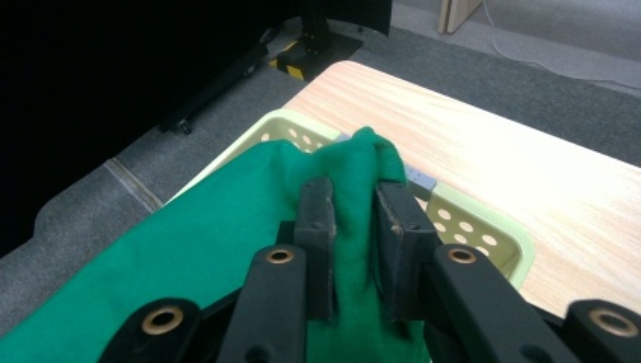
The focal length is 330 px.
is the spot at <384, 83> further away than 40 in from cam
No

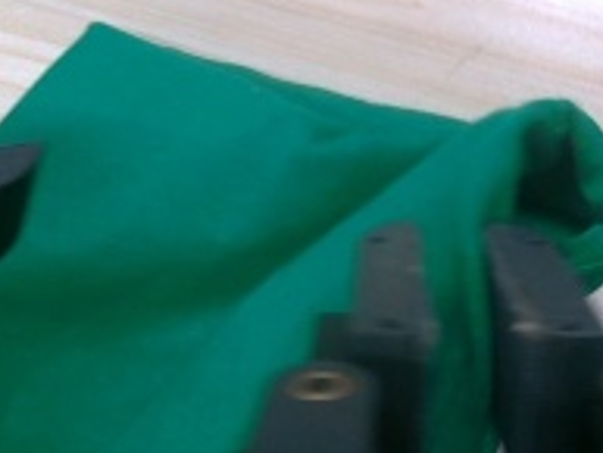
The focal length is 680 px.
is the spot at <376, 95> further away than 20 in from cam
No

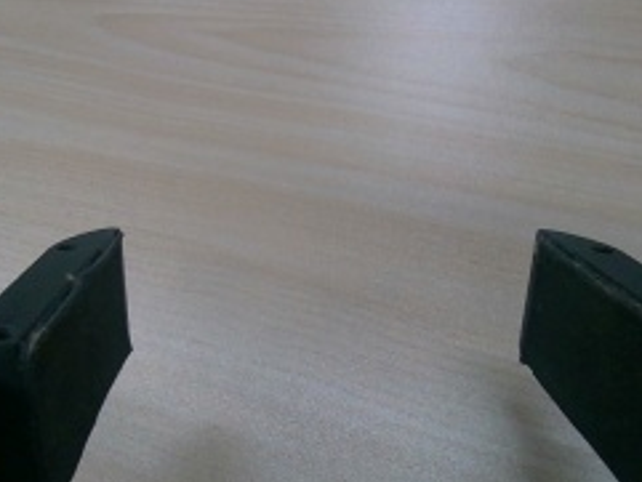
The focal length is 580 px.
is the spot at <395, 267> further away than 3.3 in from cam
Yes

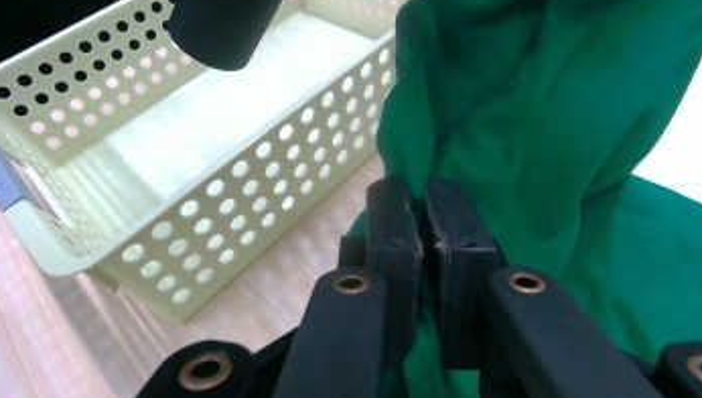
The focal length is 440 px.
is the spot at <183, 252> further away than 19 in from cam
No

